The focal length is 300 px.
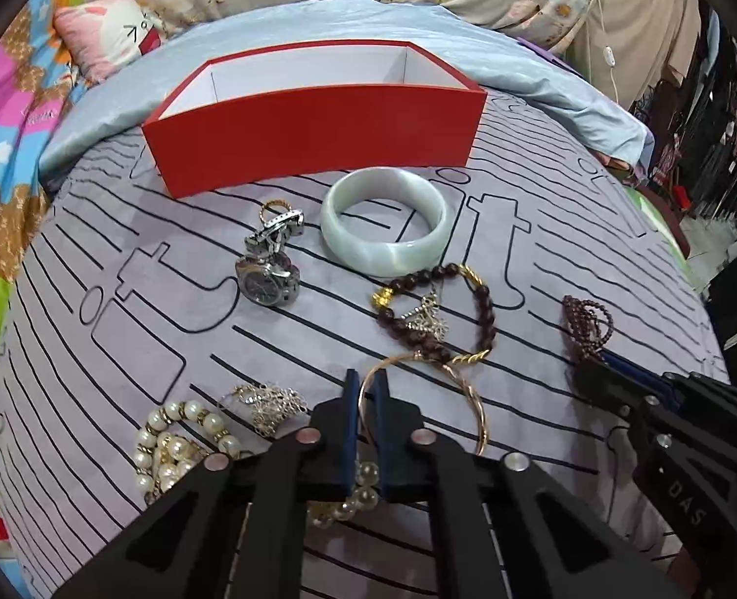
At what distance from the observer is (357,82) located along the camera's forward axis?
11.14 inches

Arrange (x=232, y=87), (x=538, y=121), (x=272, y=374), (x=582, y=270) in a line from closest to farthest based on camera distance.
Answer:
(x=272, y=374) < (x=582, y=270) < (x=232, y=87) < (x=538, y=121)

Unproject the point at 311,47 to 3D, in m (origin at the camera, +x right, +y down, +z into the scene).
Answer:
(-0.061, -0.272, 0.236)

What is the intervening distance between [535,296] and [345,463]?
0.462 ft

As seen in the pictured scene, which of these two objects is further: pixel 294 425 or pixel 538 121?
pixel 538 121

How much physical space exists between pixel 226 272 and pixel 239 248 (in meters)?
0.017

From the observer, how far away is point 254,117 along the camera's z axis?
5.78 inches

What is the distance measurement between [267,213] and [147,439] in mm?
145

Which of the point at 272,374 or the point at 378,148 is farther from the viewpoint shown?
the point at 378,148

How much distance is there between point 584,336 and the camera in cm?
13.1

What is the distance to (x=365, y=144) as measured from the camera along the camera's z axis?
0.182 metres

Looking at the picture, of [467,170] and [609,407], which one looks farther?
[467,170]

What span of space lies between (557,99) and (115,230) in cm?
61.0

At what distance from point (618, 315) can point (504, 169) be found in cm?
14.6

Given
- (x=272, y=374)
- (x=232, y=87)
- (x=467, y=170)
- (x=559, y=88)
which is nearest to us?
(x=272, y=374)

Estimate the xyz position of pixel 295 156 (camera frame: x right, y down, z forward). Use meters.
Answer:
(-0.048, -0.095, 0.180)

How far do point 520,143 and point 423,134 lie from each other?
0.449 ft

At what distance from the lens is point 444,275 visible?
0.520 feet

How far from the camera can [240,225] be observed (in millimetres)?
169

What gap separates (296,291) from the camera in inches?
5.70

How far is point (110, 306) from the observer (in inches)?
5.24

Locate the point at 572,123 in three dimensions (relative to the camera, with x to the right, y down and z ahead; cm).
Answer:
(35.5, -30.5, 36.5)

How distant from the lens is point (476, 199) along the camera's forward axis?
0.629 ft
